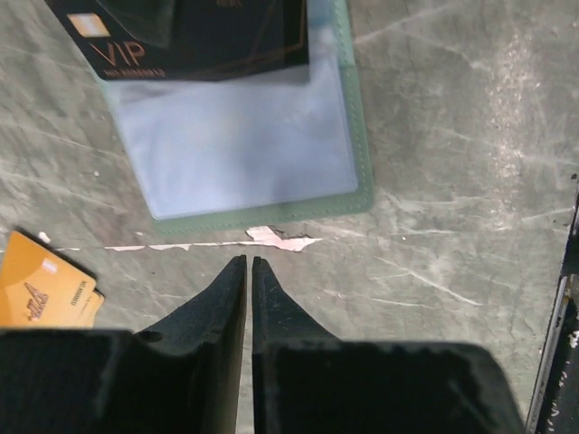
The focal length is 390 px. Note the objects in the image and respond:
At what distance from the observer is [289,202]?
175 mm

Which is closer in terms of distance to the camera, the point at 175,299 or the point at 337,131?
the point at 337,131

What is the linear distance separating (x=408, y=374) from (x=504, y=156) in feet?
0.474

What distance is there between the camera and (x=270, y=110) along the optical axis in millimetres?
149

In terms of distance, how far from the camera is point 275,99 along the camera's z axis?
0.146m

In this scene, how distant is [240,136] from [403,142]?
65 millimetres

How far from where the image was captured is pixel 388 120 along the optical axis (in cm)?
15.2

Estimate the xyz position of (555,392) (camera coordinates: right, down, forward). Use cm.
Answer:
(13.7, 9.1, 20.8)

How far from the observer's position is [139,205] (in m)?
0.189

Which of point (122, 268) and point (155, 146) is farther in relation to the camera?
point (122, 268)

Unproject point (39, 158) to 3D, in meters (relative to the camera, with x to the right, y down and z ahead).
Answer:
(-0.123, -0.029, 0.184)

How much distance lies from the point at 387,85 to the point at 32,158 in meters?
0.169

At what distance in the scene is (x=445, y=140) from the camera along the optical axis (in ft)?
0.500

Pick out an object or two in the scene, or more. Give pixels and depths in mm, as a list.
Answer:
- black card [201, 36]: 115 mm
- card holder [245, 155]: 162 mm
- orange card [43, 294]: 228 mm

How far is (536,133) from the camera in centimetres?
14.7

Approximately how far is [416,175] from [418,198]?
10 millimetres

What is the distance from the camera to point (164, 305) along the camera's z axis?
0.221 m

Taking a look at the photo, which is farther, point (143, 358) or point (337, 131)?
point (337, 131)
